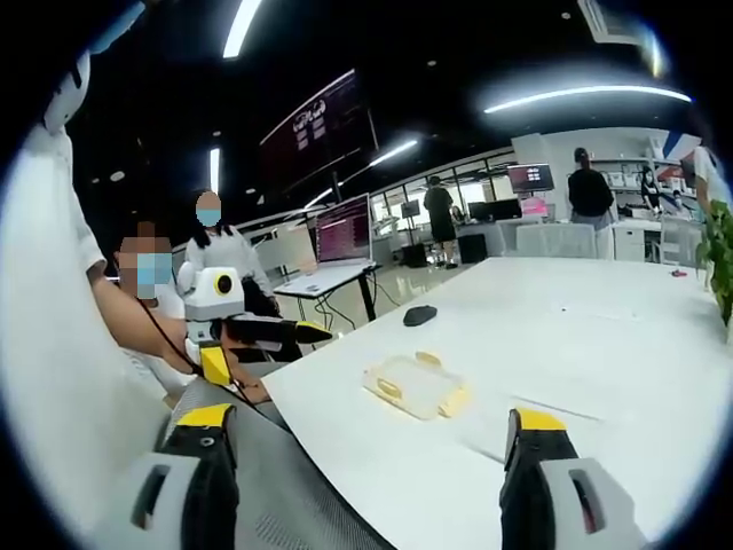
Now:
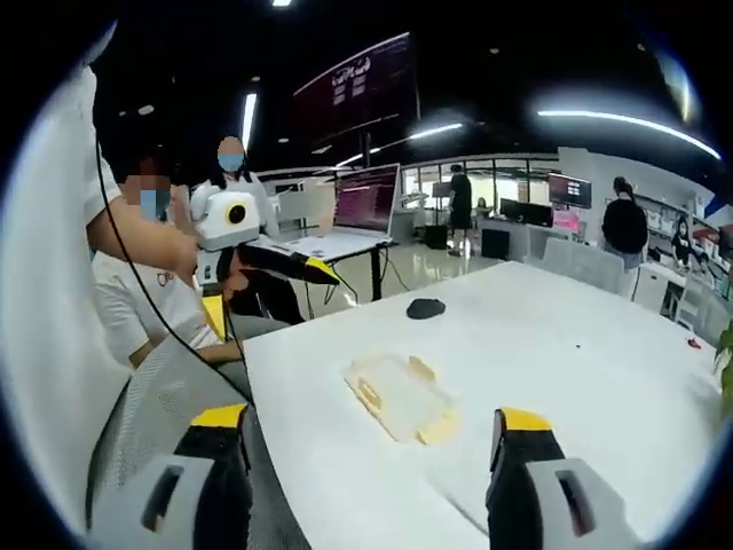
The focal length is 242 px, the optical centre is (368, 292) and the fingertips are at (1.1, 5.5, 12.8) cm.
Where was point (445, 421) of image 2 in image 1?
[461, 391]
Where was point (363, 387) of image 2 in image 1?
[382, 385]
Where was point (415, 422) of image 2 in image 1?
[435, 400]
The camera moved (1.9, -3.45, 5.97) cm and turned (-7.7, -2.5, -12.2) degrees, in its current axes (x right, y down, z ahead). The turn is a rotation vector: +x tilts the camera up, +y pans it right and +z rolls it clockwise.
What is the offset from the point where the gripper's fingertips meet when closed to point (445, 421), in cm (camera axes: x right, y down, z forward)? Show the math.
Match in image 1: (461, 391)
Lens distortion: noticeable, but triangulation still works here
With the camera's turn undone = (461, 391) rotated by (7.7, 2.5, 12.2) degrees = (449, 374)
Shift in y = 374 - 421 = -47 px
Pixels from centre = 374 - 292 = 82 px
Depth = (focal length * move down - pixels from centre * move ahead) / shift = (242 * (-3.45) - 82 * 5.97) / (-47) = (-834.9 - 489.54) / (-47) = -1324.44 / (-47) = 28.2 cm
Right of the camera ~ 10.4 cm
Down from the camera ~ 17.5 cm
From the fingertips = (right, down, depth) - fingertips = (10.4, 17.5, 28.2) - (1.1, 5.5, 12.8) = (9.3, 12.0, 15.4) cm
Is that point where the fingertips would close? no
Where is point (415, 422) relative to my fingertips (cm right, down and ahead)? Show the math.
Match in image 1: (435, 400)
Lens distortion: noticeable, but triangulation still works here
With the camera's turn undone = (435, 400) rotated by (7.7, 2.5, 12.2) degrees = (423, 376)
Shift in y = 376 - 422 = -46 px
Pixels from centre = 376 - 292 = 84 px
Depth = (focal length * move down - pixels from centre * move ahead) / shift = (242 * (-3.45) - 84 * 5.97) / (-46) = (-834.9 - 501.48) / (-46) = -1336.38 / (-46) = 29.1 cm
Right of the camera ~ 6.3 cm
Down from the camera ~ 17.7 cm
From the fingertips = (right, down, depth) - fingertips = (6.3, 17.7, 29.1) - (1.1, 5.5, 12.8) = (5.2, 12.2, 16.3) cm
Is that point where the fingertips would close? no
